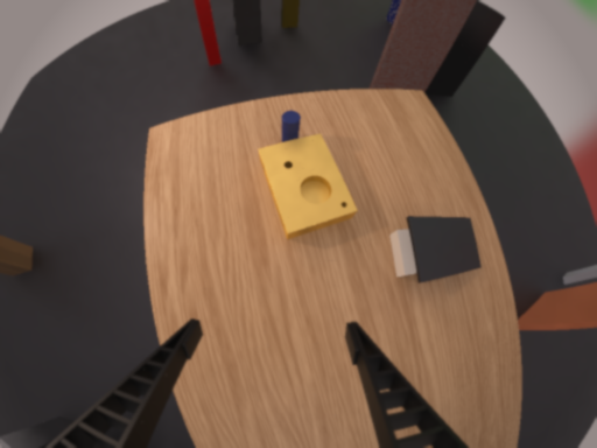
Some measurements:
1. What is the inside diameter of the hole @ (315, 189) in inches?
2 inches.
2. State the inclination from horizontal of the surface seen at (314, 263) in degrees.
0 degrees.
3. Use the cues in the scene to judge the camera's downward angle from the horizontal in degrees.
72 degrees.
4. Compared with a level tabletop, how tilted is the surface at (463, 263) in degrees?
12 degrees.
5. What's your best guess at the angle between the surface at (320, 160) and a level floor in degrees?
0 degrees.
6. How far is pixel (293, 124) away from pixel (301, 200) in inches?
5 inches.
